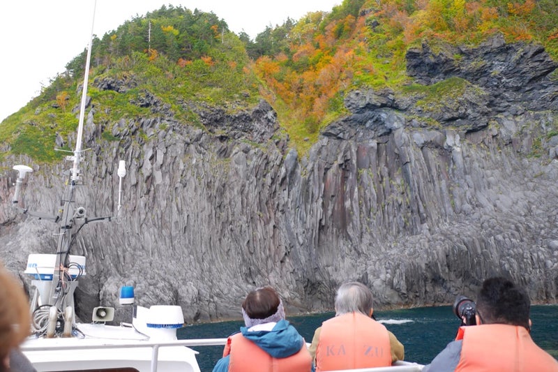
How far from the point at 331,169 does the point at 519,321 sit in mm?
36853

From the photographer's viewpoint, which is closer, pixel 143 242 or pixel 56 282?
pixel 56 282

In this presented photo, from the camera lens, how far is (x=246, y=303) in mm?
3676

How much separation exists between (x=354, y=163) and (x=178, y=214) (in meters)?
15.4

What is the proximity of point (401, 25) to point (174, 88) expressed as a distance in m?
26.1

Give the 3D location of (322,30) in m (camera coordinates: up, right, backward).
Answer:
(23.32, 6.54, -68.94)

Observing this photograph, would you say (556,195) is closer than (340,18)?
Yes

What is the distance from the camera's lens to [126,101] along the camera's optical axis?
134 ft

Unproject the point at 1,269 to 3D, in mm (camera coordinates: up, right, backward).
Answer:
(-301, -998, -1655)

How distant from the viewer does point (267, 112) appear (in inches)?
1773

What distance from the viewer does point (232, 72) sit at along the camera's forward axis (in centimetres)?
4897

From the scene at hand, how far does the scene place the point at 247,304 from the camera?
367cm

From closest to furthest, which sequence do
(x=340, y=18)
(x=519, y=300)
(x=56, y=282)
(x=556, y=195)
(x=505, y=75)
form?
(x=519, y=300) → (x=56, y=282) → (x=556, y=195) → (x=505, y=75) → (x=340, y=18)

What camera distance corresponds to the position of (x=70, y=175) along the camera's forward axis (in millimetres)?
10797

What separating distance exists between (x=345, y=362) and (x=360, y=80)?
42869mm

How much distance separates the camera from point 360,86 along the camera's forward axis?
42875mm

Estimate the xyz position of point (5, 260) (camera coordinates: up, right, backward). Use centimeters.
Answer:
(-477, -1751, -2941)

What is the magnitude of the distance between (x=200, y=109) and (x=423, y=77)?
20968mm

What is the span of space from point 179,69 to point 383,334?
153 ft

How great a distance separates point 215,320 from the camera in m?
31.3

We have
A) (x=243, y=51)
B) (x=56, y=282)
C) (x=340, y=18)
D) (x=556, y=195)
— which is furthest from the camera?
(x=340, y=18)

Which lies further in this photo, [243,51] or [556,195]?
[243,51]

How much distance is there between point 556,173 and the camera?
3488cm
